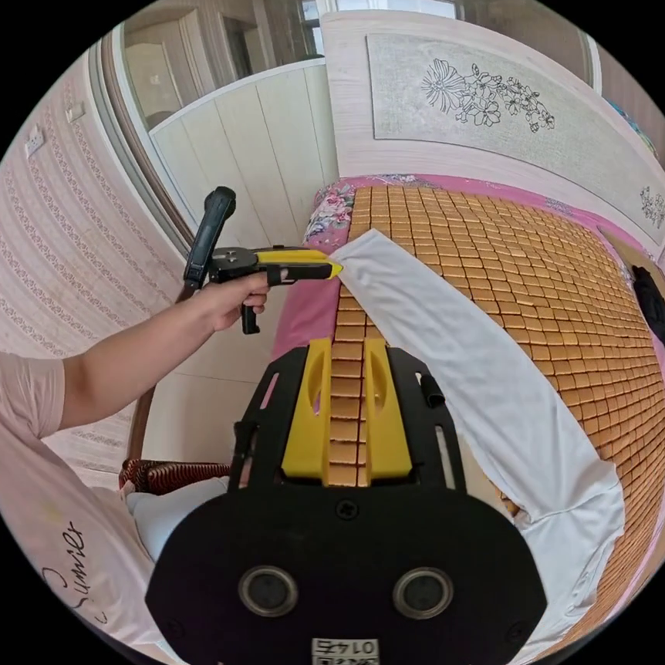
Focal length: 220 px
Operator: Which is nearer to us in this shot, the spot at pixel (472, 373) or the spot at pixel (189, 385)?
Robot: The spot at pixel (472, 373)
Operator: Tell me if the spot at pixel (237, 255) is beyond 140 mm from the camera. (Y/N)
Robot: Y
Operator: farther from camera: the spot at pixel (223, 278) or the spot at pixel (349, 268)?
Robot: The spot at pixel (349, 268)
